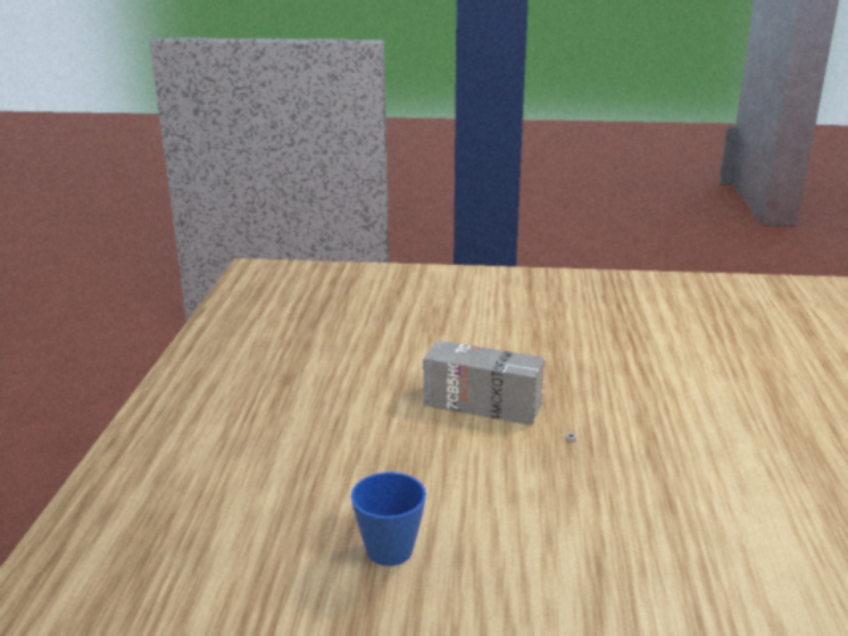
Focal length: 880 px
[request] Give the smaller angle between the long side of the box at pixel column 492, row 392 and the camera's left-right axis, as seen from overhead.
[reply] 20°
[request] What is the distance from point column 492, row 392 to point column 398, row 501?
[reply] 207 millimeters
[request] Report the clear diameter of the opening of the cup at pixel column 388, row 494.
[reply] 56 millimeters
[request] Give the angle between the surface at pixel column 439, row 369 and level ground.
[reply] 89°
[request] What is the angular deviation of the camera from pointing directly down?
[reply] 64°
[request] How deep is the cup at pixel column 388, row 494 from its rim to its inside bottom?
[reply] 54 millimeters
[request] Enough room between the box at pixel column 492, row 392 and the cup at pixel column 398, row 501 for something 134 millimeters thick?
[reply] yes
